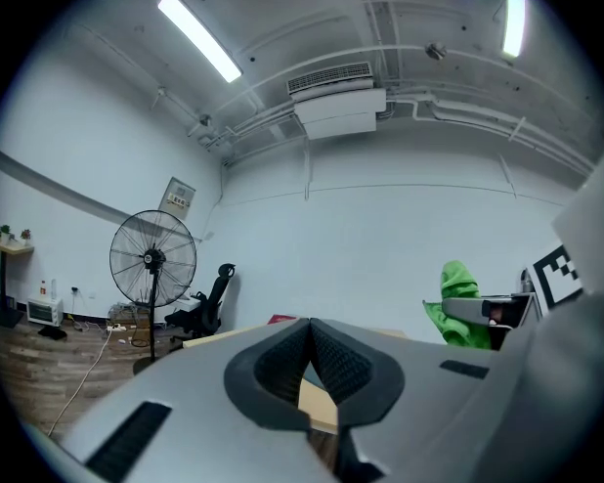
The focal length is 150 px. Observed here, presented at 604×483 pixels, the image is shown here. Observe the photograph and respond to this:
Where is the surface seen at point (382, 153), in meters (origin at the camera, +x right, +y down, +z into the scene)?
(0.922, -1.021, 1.436)

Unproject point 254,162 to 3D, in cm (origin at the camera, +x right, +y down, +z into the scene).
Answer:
(-81.8, -135.2, 232.1)

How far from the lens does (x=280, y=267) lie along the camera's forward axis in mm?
1576

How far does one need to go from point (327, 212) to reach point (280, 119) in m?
1.462

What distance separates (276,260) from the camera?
1.624 meters

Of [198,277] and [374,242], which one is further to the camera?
[198,277]

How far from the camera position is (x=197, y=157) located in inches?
78.77

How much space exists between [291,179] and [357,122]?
1.040 m

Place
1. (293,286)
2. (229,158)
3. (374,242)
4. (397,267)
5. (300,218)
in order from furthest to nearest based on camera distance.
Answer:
(229,158) → (300,218) → (293,286) → (374,242) → (397,267)

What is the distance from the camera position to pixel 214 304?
4.630 feet

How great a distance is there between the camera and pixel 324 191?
1606mm

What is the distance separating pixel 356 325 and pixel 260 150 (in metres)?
2.644

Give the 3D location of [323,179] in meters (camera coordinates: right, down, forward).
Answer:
(0.255, -0.733, 1.654)

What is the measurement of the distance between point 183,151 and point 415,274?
336.6cm

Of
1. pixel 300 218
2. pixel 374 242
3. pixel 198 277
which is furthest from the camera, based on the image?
pixel 198 277

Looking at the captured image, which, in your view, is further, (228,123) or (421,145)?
(228,123)

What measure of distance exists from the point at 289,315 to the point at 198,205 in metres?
2.185

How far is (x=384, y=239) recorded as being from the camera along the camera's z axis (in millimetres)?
1225

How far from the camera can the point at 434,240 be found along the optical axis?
102.9 cm

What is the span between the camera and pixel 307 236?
1543mm

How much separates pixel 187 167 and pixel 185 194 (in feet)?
1.410

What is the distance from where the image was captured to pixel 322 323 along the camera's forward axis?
0.097 m

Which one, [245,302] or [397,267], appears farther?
[245,302]
